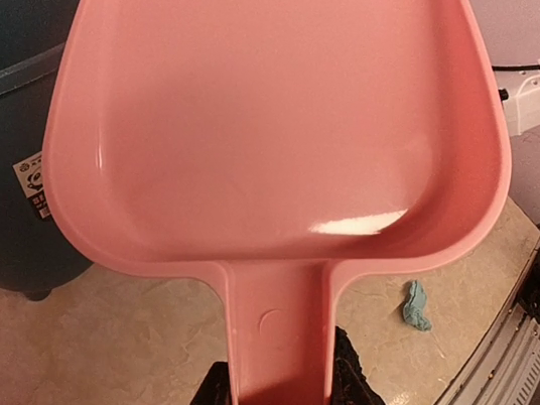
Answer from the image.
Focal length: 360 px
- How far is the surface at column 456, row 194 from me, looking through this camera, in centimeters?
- It's about 10.2 centimeters away.
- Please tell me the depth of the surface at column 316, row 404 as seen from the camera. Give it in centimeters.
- About 7.4 centimeters.
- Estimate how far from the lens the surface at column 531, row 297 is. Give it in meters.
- 0.466 meters from the camera.
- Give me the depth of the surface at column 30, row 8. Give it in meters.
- 0.260 meters, roughly.
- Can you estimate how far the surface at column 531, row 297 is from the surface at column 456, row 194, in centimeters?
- Somewhere around 54.7 centimeters.
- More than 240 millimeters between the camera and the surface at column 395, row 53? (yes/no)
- no
